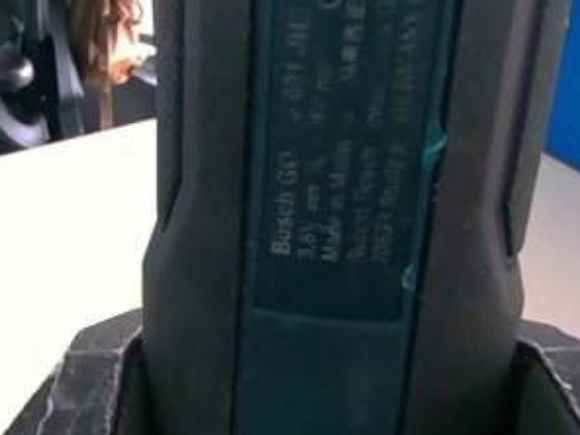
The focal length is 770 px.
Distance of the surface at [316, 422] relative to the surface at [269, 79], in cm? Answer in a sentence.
Measured in 3D, the distance from the surface at [269, 79] to the surface at [316, 422] is 2.9 cm.

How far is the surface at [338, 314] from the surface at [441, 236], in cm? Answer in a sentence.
A straight line from the surface at [338, 314] to the surface at [441, 236] would be 1.0 cm long.

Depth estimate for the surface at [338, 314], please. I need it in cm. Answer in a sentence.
The surface at [338, 314] has a depth from the camera of 6.3 cm.

